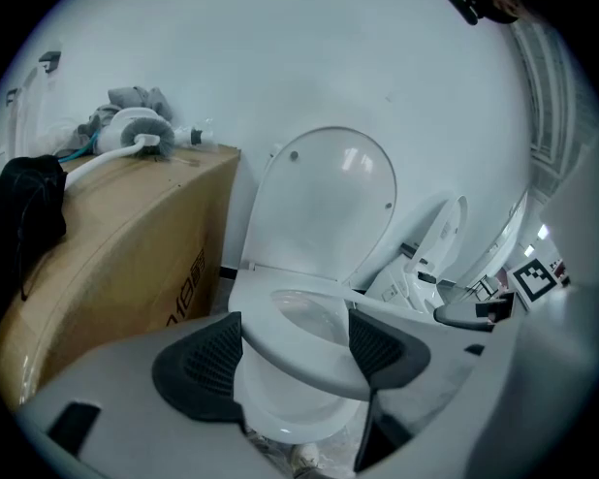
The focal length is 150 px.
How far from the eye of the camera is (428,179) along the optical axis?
0.56 meters

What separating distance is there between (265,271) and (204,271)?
17.6 cm

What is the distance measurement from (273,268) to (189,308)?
0.24 m

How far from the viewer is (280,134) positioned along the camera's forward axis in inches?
16.18

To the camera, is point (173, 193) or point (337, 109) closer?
point (173, 193)

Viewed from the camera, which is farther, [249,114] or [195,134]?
[249,114]

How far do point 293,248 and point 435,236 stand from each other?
29.71 inches

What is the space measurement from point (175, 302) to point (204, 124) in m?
0.51

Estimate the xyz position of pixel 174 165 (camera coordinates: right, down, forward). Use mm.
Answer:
(-219, -132, 195)

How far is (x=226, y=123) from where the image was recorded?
0.36m

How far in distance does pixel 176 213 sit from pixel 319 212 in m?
0.27

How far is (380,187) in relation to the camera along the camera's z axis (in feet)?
1.07

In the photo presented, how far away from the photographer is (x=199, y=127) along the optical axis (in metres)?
0.30

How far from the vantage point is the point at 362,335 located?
2.74 inches

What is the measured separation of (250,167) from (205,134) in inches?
7.15

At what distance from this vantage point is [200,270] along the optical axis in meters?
0.33

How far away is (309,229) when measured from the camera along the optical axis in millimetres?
354

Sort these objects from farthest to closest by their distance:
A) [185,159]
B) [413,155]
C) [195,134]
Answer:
[413,155]
[195,134]
[185,159]

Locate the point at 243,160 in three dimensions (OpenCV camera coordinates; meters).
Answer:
(-0.189, -0.270, 0.447)

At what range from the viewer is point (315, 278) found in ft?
1.46

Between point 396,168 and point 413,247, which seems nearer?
point 396,168

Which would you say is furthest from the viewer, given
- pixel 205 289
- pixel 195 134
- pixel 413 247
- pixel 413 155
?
pixel 413 247

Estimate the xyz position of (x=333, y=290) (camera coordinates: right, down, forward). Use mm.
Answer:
(110, 163, 448)
